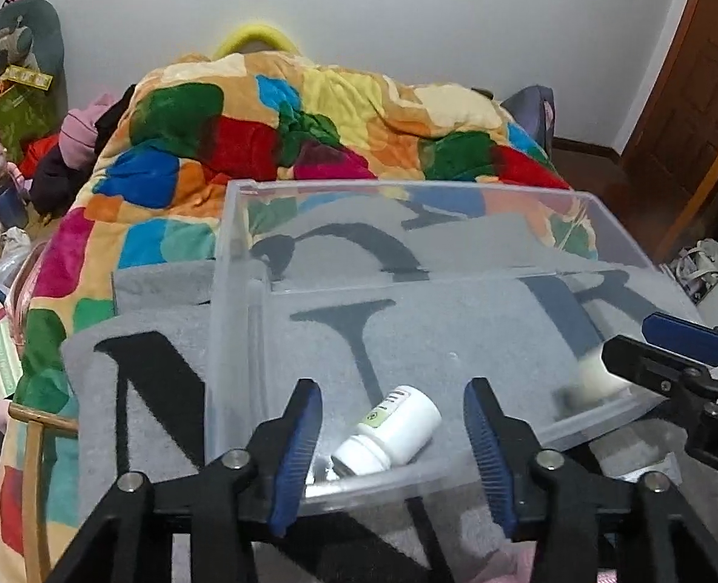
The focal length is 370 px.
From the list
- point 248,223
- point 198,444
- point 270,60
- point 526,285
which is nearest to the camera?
point 198,444

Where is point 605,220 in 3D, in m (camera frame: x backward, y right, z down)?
(-0.225, 0.178, -0.053)

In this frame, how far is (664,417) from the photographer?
191 millimetres

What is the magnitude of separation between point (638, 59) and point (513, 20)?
94.5cm

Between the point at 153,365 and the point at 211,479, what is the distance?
149 mm

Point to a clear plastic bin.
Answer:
(240, 243)

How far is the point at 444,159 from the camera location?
0.652 m

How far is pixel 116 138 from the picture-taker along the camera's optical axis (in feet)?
1.588

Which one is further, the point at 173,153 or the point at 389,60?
the point at 389,60

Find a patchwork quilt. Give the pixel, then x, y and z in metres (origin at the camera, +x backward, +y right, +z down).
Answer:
(298, 140), at (-0.613, -0.111, -0.265)

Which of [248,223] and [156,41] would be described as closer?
[248,223]

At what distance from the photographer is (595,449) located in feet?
0.583

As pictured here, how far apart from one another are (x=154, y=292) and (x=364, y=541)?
1.119 ft

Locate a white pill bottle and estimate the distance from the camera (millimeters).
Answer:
(392, 431), 153 millimeters

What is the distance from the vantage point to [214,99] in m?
0.512

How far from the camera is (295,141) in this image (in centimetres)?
61.0

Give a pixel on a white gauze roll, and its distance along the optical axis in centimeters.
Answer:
(592, 382), 21.0 centimeters

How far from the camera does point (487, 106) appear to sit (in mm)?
724

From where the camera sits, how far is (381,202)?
0.211 m

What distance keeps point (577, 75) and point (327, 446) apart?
2.181m

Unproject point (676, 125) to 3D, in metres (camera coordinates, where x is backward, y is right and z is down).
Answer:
(-1.369, 1.763, -0.967)

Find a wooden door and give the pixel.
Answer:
(716, 79)
